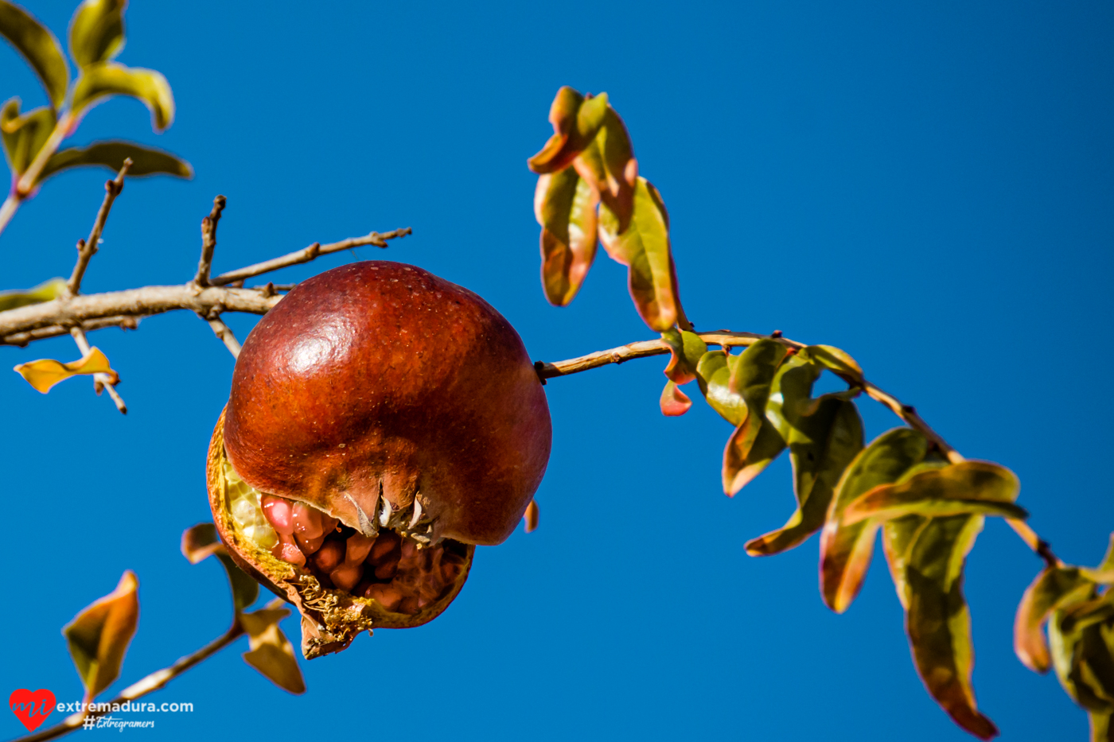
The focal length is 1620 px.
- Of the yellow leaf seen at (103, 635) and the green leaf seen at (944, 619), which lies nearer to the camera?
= green leaf
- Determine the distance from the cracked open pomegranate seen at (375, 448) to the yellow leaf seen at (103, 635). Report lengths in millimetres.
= 83
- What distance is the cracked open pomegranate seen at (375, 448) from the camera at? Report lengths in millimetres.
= 361
